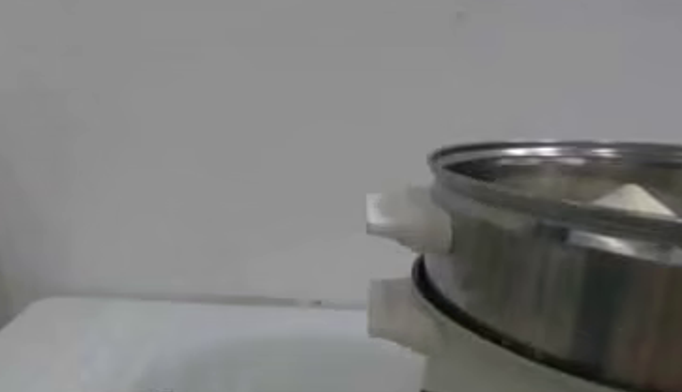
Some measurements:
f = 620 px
1. Taking depth into account, what's the distance between the point at [226, 242] and the point at [185, 259] (cm)?
5.5
2. When you look at this photo, can you tell me which of the two, the point at [309, 389] or the point at [8, 30], is positioned farther away from the camera that took it?
point at [8, 30]
3. Measure the point at [309, 389] to the point at [25, 235], straight line. (in cm)
41.5
4. the depth at the point at [25, 235] (cm)?
70.8
5. Tell me the distance from the viewpoint to the point at [147, 175]. (in cm)
69.6
6. Given the point at [132, 329] and the point at [185, 259], return the one closer to the camera.
point at [132, 329]
7. How much distance separates the camera from the point at [226, 242] (cm)?
71.3
